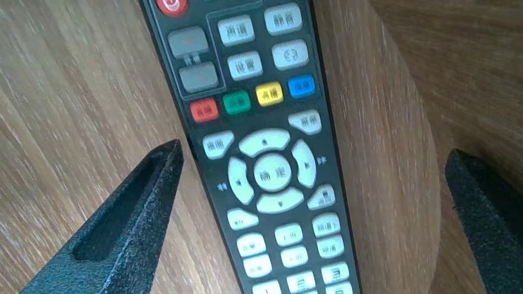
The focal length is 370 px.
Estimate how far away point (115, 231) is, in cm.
8.5
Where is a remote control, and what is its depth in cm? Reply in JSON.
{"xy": [227, 8], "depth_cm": 10.8}
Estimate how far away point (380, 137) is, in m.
0.15
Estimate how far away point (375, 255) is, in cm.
18.2
